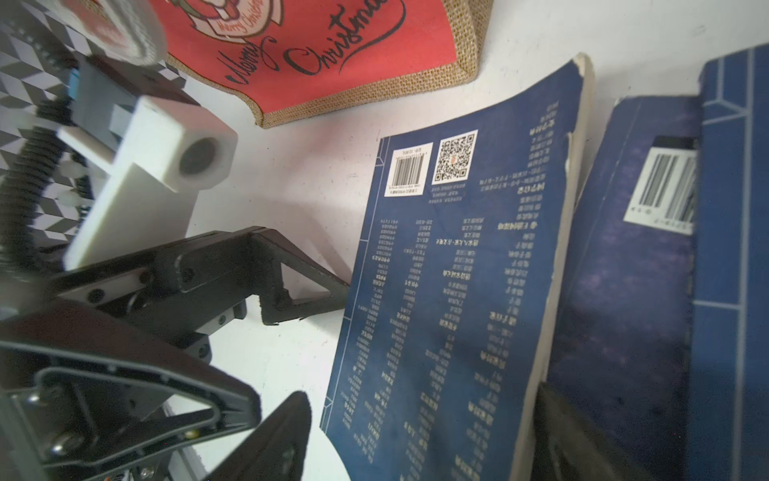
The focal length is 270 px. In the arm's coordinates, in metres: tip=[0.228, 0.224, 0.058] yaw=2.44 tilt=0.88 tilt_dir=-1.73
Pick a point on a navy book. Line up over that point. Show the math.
Navy book: pixel (447, 333)
Spot straight below the gripper: (430, 390)
Offset right in the picture ≈ 0.009 m
Offset up in the picture ≈ 0.022 m
Picture right, in the arm's axes = (cos(yaw), sin(yaw)) = (cos(2.44), sin(2.44)) = (-0.764, 0.645)
Picture up, in the arm's axes = (-sin(yaw), cos(yaw)) = (-0.645, -0.764)
Move = offset right × picture right + offset up × picture up = 0.009 × (-0.764, 0.645) + 0.022 × (-0.645, -0.764) = (-0.021, -0.011) m
New position = tip + move = (0.228, 0.224) + (-0.021, -0.011) = (0.207, 0.213) m
Distance to move = √((-0.021)² + (-0.011)²) = 0.024 m
Lined up before moving (within 0.02 m)? 0.024 ≥ 0.02, so no
